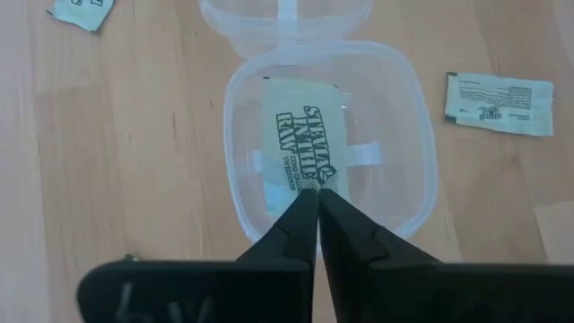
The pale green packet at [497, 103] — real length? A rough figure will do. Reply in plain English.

The longest measurement of the pale green packet at [497, 103] is around 6 centimetres.

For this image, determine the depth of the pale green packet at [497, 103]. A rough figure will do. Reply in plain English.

From the look of it, the pale green packet at [497, 103] is 18 centimetres from the camera.

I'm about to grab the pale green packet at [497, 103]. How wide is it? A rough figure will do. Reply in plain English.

The width across the pale green packet at [497, 103] works out to 3 centimetres.

